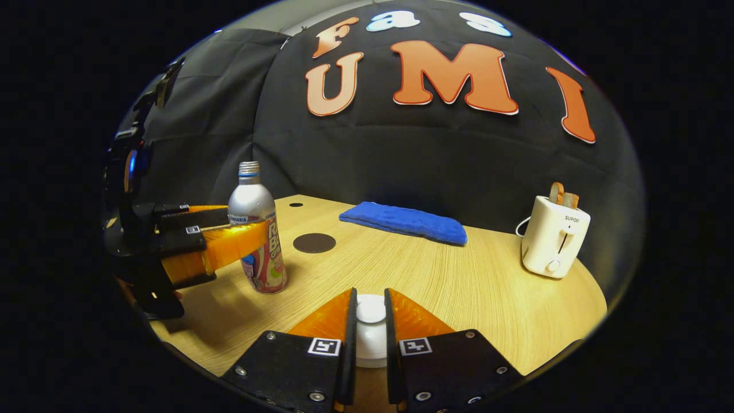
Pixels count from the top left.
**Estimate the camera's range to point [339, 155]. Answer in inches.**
Approximately 24.6 inches.

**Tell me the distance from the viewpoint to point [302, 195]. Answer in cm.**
I'd say 79.3 centimeters.

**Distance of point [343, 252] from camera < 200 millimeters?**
No

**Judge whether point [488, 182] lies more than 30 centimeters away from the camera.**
Yes

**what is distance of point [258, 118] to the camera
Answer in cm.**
Point [258, 118] sits about 76.4 centimeters away.

